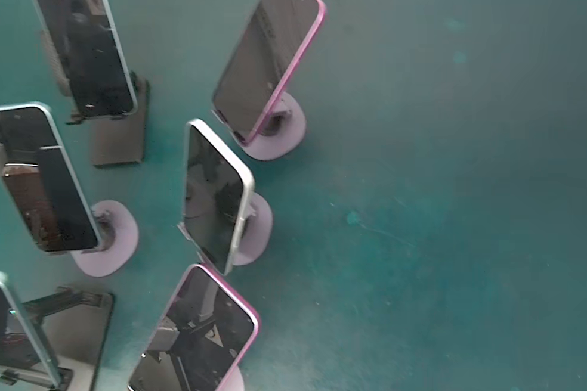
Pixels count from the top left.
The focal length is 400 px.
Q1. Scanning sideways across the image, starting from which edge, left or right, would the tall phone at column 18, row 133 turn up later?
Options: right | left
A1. right

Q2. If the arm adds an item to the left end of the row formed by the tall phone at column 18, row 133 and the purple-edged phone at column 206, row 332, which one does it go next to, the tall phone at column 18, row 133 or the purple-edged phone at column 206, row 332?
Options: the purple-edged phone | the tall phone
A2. the tall phone

